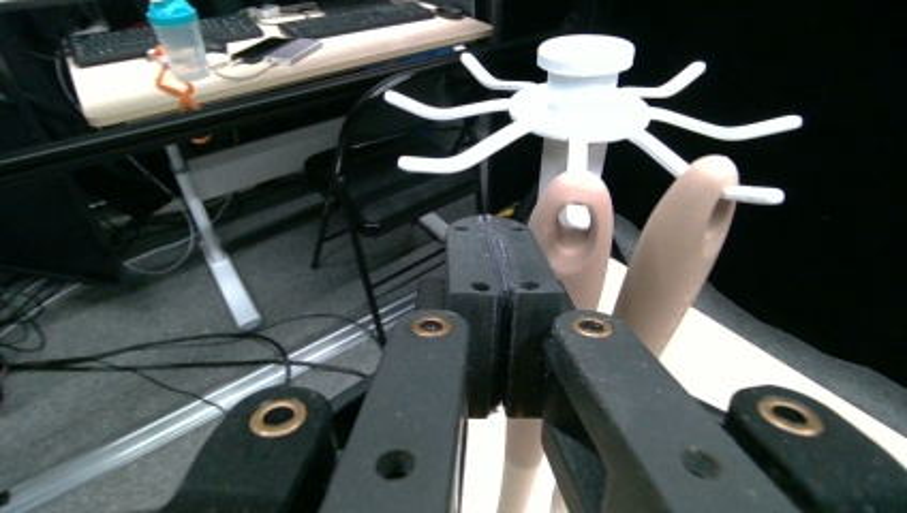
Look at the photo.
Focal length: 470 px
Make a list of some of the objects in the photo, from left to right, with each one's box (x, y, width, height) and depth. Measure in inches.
1. black keyboard: [64, 13, 199, 53], 44.8 in
2. clear shaker bottle: [148, 0, 62, 81], 37.9 in
3. smartphone: [231, 36, 60, 28], 44.5 in
4. smartphone: [265, 38, 58, 28], 44.6 in

